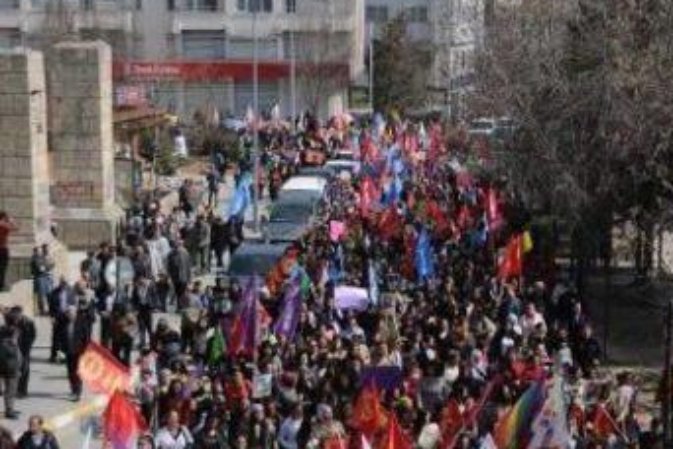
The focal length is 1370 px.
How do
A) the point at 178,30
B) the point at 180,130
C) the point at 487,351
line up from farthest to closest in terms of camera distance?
the point at 178,30 → the point at 180,130 → the point at 487,351

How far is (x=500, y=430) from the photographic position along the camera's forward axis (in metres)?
14.8

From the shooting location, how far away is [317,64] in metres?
77.3

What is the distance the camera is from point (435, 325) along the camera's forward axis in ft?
70.0

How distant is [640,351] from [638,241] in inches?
246

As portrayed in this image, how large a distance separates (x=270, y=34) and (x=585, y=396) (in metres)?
62.2

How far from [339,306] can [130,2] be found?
191 feet

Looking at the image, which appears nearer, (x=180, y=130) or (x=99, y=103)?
(x=99, y=103)

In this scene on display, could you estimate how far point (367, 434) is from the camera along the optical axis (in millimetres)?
15870

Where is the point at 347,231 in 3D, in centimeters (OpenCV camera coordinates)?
(26, 17, 3282)

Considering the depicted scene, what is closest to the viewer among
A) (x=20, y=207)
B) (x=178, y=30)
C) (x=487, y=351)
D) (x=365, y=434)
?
(x=365, y=434)

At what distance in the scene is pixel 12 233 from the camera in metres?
31.1

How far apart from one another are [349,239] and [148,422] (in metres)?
14.9

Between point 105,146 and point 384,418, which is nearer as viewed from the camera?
point 384,418

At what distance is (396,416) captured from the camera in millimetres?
15476

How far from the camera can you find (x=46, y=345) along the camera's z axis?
2591 cm

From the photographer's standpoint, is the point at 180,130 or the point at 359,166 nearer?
the point at 359,166

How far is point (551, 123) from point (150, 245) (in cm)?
996

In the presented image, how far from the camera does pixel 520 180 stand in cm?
3429

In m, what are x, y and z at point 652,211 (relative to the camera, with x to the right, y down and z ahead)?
(7.18, -0.30, 30.85)

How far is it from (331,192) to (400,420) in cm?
2456

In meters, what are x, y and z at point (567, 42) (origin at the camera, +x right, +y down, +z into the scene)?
(6.34, -4.99, 37.44)

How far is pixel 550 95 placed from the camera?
33.9 meters
